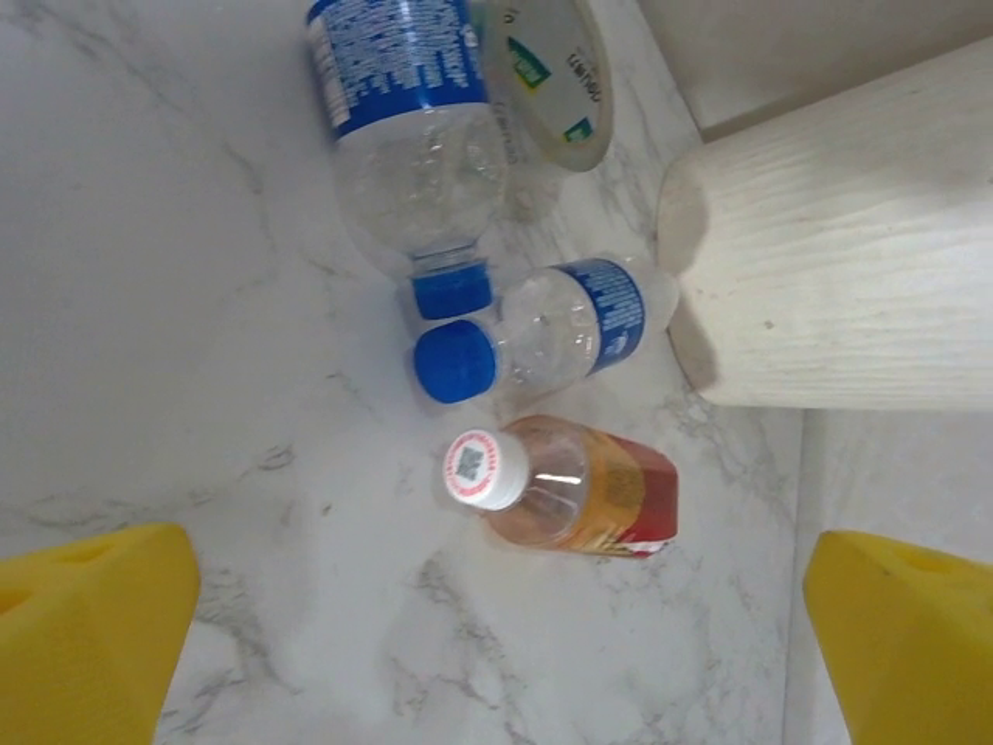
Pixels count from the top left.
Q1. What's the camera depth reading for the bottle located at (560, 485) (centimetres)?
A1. About 24.3 centimeters.

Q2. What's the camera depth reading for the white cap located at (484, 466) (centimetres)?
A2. About 22.8 centimeters.

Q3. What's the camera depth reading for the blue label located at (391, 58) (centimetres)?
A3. About 19.1 centimeters.

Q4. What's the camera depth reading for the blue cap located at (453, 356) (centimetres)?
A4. About 22.7 centimeters.

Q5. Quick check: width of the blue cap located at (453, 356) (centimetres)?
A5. About 3.1 centimeters.

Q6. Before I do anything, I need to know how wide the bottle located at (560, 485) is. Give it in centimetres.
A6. About 5.2 centimeters.

